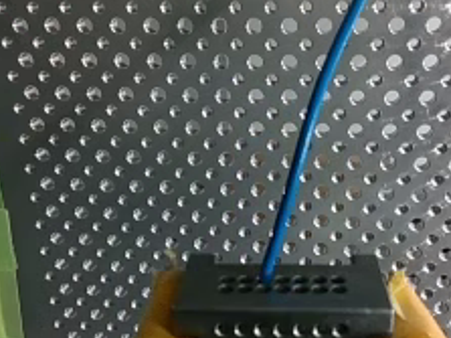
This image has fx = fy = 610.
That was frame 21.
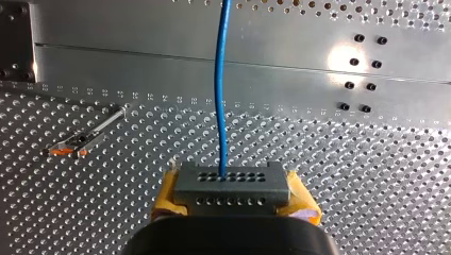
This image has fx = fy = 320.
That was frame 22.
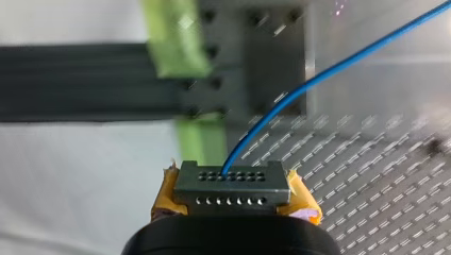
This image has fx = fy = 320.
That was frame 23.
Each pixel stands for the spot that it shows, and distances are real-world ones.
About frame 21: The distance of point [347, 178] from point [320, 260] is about 6.0 cm.
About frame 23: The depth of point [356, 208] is 31.2 cm.
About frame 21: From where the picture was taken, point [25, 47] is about 38.2 cm away.
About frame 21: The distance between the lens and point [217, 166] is 38.5 cm.
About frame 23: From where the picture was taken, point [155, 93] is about 32.0 cm away.
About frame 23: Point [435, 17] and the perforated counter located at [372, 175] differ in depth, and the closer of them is point [435, 17].
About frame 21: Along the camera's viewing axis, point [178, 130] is 38.1 cm out.
